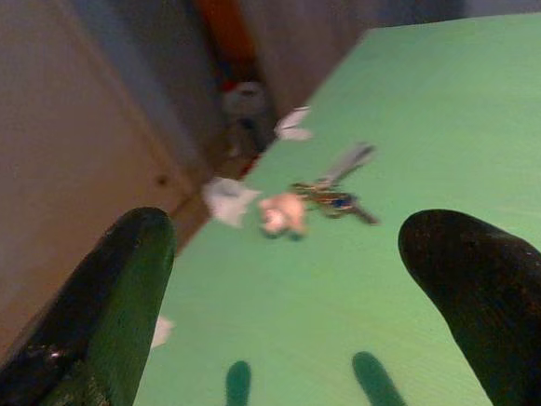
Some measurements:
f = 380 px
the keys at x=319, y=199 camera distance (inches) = 11.6
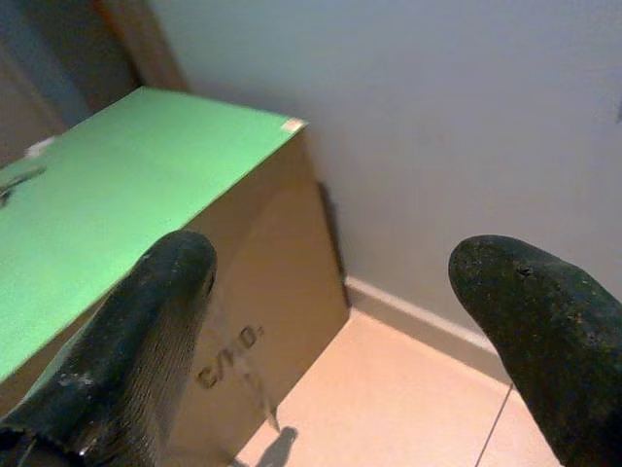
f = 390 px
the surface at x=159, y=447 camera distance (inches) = 2.8
